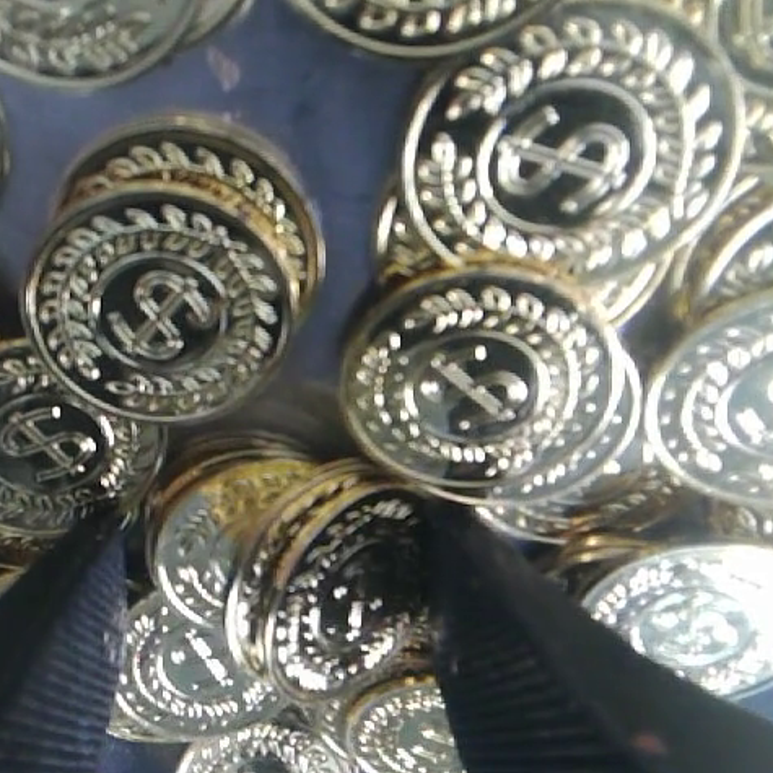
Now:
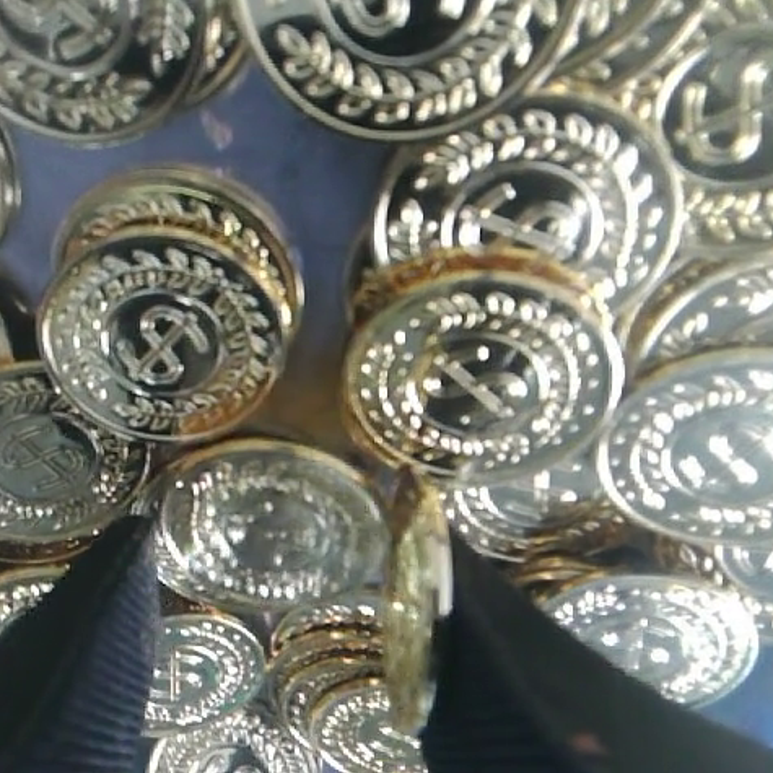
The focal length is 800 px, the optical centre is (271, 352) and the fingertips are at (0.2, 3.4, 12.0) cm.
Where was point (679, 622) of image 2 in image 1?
[742, 594]
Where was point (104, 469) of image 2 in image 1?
[114, 457]
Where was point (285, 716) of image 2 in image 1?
[318, 724]
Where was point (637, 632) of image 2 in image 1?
[697, 609]
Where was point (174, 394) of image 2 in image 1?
[174, 370]
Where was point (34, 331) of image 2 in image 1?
[18, 305]
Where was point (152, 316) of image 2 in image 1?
[148, 283]
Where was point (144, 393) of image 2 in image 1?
[140, 369]
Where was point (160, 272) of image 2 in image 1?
[156, 233]
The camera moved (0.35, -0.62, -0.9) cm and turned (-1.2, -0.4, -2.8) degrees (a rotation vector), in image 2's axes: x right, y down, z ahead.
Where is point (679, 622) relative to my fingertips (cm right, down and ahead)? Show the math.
In image 1: (742, 594)
Lens distortion: small
Corrected for the turn = (742, 594) rotated by (1.2, 0.4, 2.8) degrees = (735, 600)
Shift in x = 735 - 679 = 56 px
Pixels from centre = 735 - 271 = 464 px
Depth = (focal length * move right - pixels from centre * move ahead) / shift = (800 * 0.35 - 464 * (-0.9)) / 56 = (280 - (-417.6)) / 56 = 697.6 / 56 = 12.5 cm
Right of the camera = (x - centre x) * depth / focal length = (679 - 271) * 12.5 / 800 = 6.4 cm
Down from the camera = (y - centre y) * depth / focal length = (622 - 352) * 12.5 / 800 = 4.2 cm
From the fingertips = (right, down, depth) - fingertips = (6.4, 4.2, 12.5) - (0.2, 3.4, 12.0) = (6.2, 0.8, 0.5) cm
If I closed now, would that point be between the fingertips? no
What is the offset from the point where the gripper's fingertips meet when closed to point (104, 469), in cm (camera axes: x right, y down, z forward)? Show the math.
In image 1: (114, 457)
Lens distortion: small
Corrected for the turn = (114, 457) rotated by (1.2, 0.4, 2.8) degrees = (116, 432)
Shift in y = 432 - 469 = -37 px
Pixels from centre = 432 - 352 = 80 px
Depth = (focal length * move down - pixels from centre * move ahead) / shift = (800 * (-0.62) - 80 * (-0.9)) / (-37) = (-496 - (-72)) / (-37) = -424 / (-37) = 11.5 cm
Right of the camera = (x - centre x) * depth / focal length = (104 - 271) * 11.5 / 800 = -2.4 cm
Down from the camera = (y - centre y) * depth / focal length = (469 - 352) * 11.5 / 800 = 1.7 cm
From the fingertips = (right, down, depth) - fingertips = (-2.4, 1.7, 11.5) - (0.2, 3.4, 12.0) = (-2.6, -1.7, -0.5) cm
If I closed now, would that point be between the fingertips? maybe
